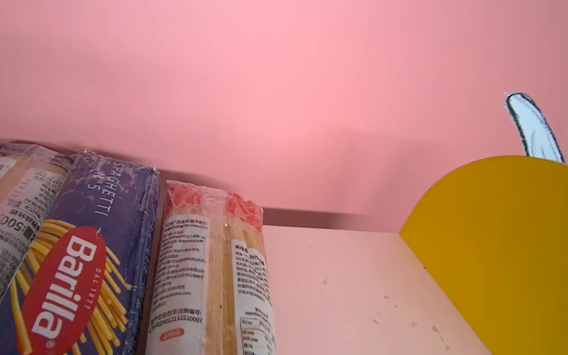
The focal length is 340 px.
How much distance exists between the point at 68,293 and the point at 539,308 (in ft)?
0.968

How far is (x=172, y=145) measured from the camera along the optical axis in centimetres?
32.0

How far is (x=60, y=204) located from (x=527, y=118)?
0.503 m

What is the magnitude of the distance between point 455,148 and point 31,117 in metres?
0.458

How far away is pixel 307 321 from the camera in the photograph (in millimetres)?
241

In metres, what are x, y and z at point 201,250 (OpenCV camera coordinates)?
(-0.055, 0.045, 0.214)

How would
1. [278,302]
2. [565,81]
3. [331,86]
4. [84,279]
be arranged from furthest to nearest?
1. [565,81]
2. [331,86]
3. [278,302]
4. [84,279]

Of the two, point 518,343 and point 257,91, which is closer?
point 518,343

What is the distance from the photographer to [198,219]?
239 mm

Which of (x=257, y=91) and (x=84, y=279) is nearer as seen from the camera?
(x=84, y=279)

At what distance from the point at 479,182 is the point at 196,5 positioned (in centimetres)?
26.5

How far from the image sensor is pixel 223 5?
0.281 metres

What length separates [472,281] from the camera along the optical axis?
11.63 inches

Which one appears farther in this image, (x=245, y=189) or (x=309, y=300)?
(x=245, y=189)

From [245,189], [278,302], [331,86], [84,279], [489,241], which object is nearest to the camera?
[84,279]

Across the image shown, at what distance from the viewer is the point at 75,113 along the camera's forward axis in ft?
0.906

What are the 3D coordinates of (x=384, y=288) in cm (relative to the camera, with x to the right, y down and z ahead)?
(8.3, 8.9, 29.7)

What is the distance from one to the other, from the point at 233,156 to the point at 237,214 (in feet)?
0.337

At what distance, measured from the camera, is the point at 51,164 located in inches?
9.74

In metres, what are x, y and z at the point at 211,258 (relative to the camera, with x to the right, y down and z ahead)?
(-0.047, 0.049, 0.208)

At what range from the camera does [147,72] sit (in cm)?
28.2

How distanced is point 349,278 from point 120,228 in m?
0.189

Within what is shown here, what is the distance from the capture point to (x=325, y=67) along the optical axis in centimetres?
33.8
